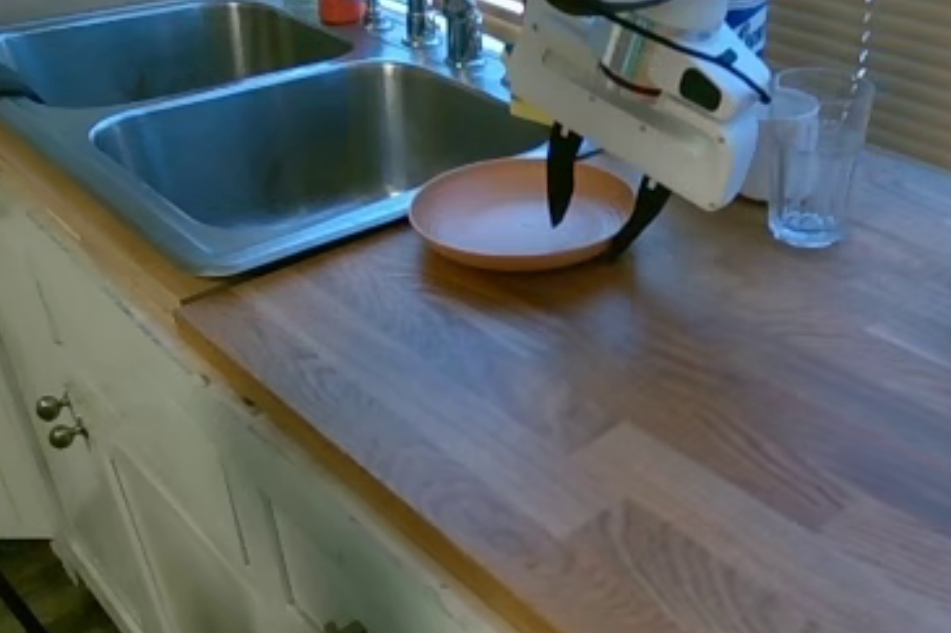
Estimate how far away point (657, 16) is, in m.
0.66
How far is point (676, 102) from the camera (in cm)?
70.2
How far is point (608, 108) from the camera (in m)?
0.75
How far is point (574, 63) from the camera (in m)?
0.75
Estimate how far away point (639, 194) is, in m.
0.78
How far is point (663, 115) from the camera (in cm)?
72.9
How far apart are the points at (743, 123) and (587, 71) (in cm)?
12.3
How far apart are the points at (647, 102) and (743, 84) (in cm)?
7.6
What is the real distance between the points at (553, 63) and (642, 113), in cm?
7.9
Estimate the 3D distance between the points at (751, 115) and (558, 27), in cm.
15.2
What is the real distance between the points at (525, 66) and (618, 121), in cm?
8.6
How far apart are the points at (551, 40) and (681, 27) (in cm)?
11.9
